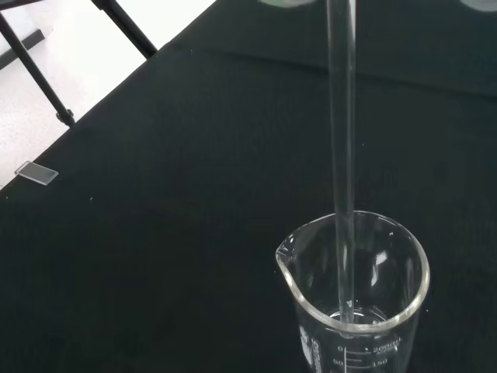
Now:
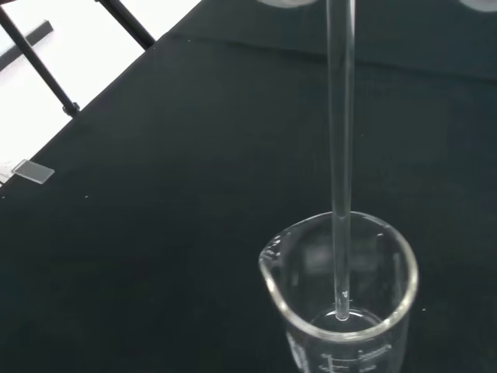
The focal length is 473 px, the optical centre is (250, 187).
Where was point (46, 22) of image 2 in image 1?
[38, 30]
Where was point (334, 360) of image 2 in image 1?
[348, 353]
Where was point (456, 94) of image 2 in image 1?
[452, 107]
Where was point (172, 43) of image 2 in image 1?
[175, 52]
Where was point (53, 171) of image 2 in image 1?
[56, 173]
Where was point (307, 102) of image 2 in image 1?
[309, 111]
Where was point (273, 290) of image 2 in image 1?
[291, 283]
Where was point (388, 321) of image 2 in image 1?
[399, 317]
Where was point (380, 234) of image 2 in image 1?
[391, 233]
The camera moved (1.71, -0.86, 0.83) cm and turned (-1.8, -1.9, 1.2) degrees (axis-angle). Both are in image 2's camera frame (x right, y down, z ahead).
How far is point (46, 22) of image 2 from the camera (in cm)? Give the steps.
Same point in image 1: (38, 30)
Lens distortion: small
With the camera's turn undone = (38, 30) rotated by (1.8, 1.9, -1.2) degrees = (51, 20)
Parallax in x = 51 - 46 = 5 px, too small to triangulate
Depth ≈ 216.3 cm
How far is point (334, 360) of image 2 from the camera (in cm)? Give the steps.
Same point in image 1: (348, 353)
Lens distortion: small
With the camera's turn undone = (348, 353) rotated by (1.8, 1.9, -1.2) degrees = (367, 335)
Parallax in x = 367 - 334 = 33 px
Pixels from centre = 367 - 250 = 117 px
Depth = (focal length × move right - pixels from centre × move ahead) / parallax = (473 × 1.71 - 117 × 0.83) / 33 = (808.83 - 97.11) / 33 = 711.72 / 33 = 21.6 cm
